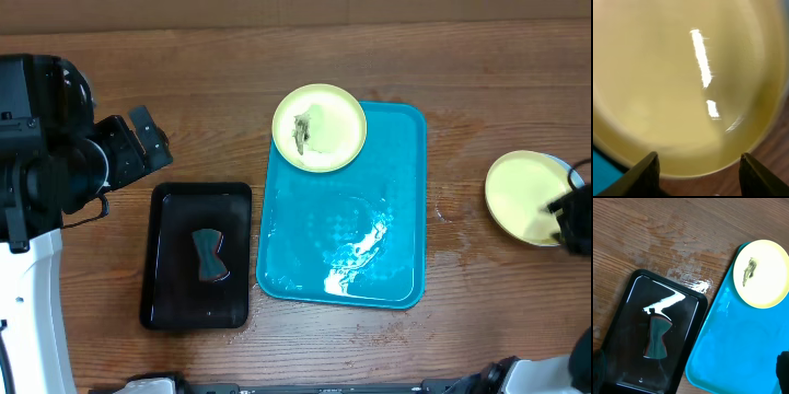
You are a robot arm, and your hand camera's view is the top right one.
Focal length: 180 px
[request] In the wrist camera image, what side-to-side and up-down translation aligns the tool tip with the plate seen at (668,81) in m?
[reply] Jog 0.029 m left and 0.016 m up.
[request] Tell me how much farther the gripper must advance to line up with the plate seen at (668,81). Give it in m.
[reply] 0.084 m.
